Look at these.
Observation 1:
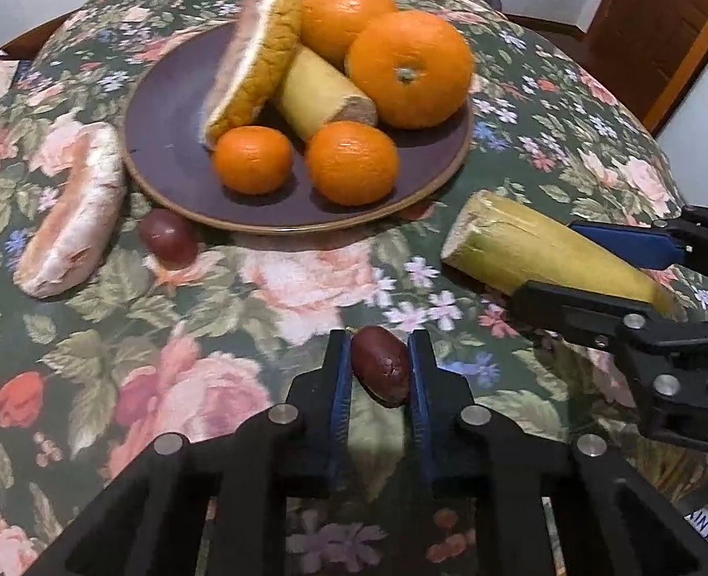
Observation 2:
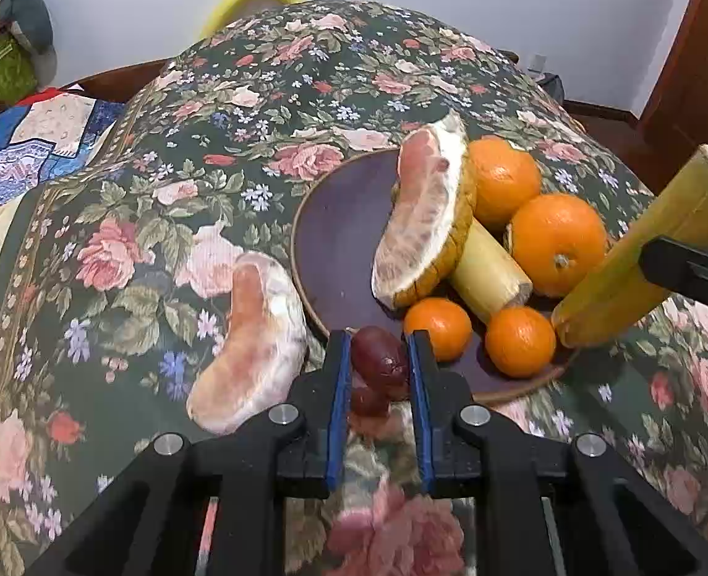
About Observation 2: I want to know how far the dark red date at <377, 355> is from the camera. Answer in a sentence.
The dark red date at <377, 355> appears at a camera distance of 12.7 centimeters.
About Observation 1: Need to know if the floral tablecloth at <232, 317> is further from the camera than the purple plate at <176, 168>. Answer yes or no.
no
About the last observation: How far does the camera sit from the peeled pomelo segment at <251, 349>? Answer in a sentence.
The z-distance from the camera to the peeled pomelo segment at <251, 349> is 17.3 centimeters.
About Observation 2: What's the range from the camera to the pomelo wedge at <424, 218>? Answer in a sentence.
Seen from the camera, the pomelo wedge at <424, 218> lies at a depth of 19.1 centimeters.
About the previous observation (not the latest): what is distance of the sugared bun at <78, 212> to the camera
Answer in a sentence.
Judging by eye, the sugared bun at <78, 212> is 12.7 centimeters from the camera.
